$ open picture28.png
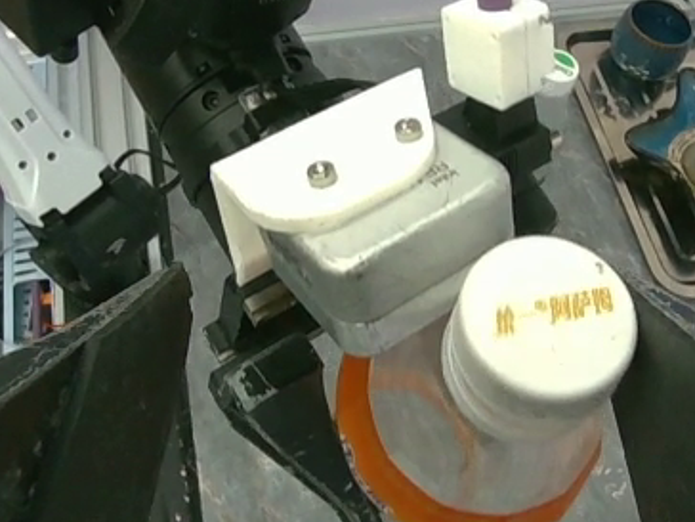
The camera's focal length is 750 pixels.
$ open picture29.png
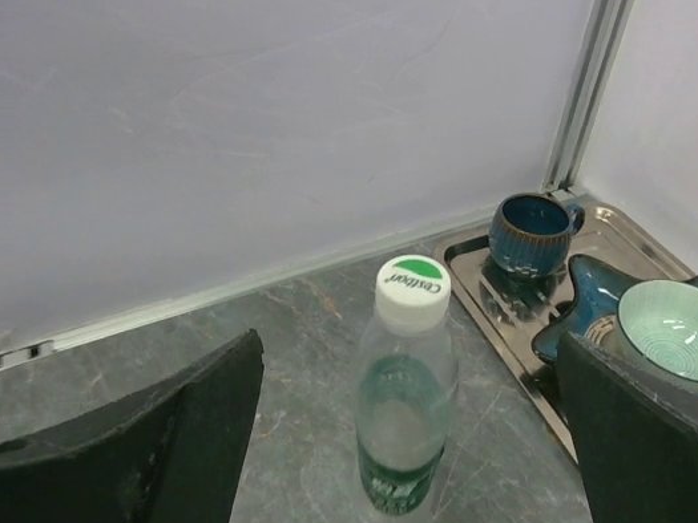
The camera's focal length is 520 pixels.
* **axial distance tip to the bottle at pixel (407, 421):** 2.9 centimeters
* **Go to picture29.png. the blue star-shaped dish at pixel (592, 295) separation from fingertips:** 38.3 centimeters
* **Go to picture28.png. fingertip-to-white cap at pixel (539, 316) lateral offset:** 2.3 centimeters to the right
